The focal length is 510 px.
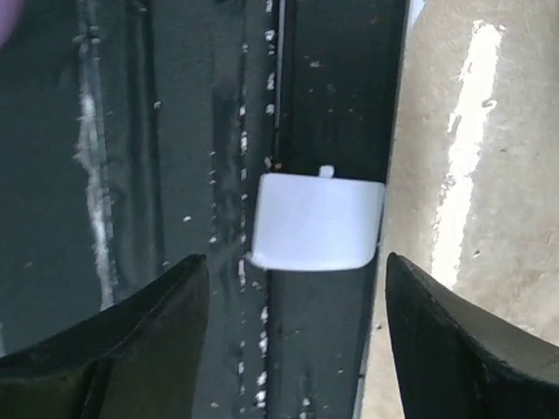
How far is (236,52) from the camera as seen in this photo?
6.33 inches

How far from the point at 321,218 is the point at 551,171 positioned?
0.079m

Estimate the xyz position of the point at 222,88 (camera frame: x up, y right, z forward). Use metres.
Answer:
(0.039, -0.018, 0.166)

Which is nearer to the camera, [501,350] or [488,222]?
[501,350]

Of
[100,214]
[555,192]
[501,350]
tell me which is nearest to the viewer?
[501,350]

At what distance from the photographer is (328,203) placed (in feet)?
0.598

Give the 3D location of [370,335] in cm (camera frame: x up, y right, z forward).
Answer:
(-4.8, 3.5, 19.6)

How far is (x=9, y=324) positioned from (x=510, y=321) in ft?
0.641

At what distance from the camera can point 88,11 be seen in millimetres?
160

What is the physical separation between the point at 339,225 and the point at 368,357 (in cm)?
5.6

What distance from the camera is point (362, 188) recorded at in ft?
0.584

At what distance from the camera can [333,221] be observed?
184 mm

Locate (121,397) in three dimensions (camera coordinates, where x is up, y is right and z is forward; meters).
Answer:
(-0.028, -0.024, 0.078)

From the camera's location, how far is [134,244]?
0.624 feet

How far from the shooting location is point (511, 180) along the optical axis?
16.6 cm

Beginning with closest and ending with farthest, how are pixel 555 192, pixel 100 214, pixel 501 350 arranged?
1. pixel 501 350
2. pixel 555 192
3. pixel 100 214

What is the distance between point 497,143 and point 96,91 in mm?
132

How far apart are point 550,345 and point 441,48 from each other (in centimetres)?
10.3

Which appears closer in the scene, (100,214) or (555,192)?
(555,192)

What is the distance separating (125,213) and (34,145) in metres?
0.038

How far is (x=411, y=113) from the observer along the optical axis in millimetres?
163

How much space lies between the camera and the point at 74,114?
172mm

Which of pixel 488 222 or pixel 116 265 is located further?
pixel 116 265
